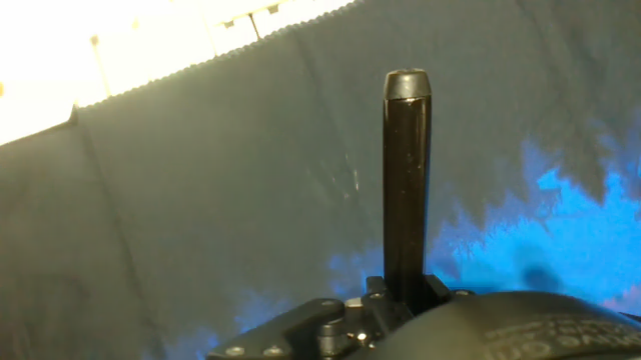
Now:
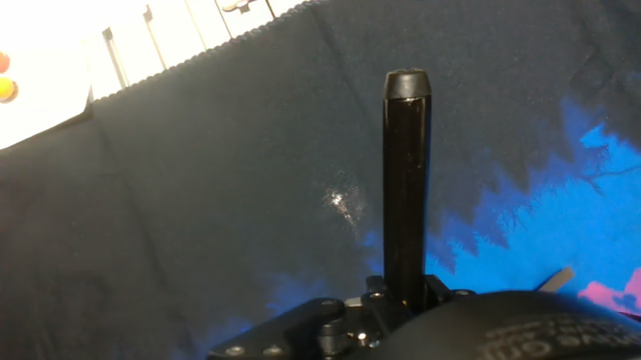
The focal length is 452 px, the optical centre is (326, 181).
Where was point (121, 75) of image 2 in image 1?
[107, 86]
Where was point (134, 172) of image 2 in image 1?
[116, 180]
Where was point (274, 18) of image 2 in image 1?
[259, 39]
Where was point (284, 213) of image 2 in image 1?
[256, 229]
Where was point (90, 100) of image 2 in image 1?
[75, 108]
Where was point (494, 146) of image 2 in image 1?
[456, 180]
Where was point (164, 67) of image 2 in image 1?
[149, 80]
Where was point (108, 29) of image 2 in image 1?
[96, 36]
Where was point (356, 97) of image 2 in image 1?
[331, 123]
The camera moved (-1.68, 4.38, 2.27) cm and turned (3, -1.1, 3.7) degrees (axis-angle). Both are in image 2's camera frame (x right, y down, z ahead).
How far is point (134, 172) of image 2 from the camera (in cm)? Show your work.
Same point in image 1: (116, 180)
Lens distortion: small
Corrected for the turn = (116, 180) rotated by (-3, 1.1, -3.7) degrees = (127, 217)
Parallax in y = 217 − 172 = 45 px
Pixels from centre = 217 − 181 = 36 px
Depth = (focal length × move down − pixels from centre × move ahead) / parallax = (452 × 4.38 − 36 × 2.27) / 45 = (1979.76 − 81.72) / 45 = 1898.04 / 45 = 42.2 cm
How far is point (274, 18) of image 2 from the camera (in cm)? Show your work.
Same point in image 1: (259, 39)
Lens distortion: small
Corrected for the turn = (259, 39) rotated by (-3, 1.1, -3.7) degrees = (261, 69)
Parallax in y = 69 − 18 = 51 px
Pixels from centre = 69 − 181 = -112 px
Depth = (focal length × move down − pixels from centre × move ahead) / parallax = (452 × 4.38 − (-112) × 2.27) / 51 = (1979.76 − (-254.24)) / 51 = 2234 / 51 = 43.8 cm
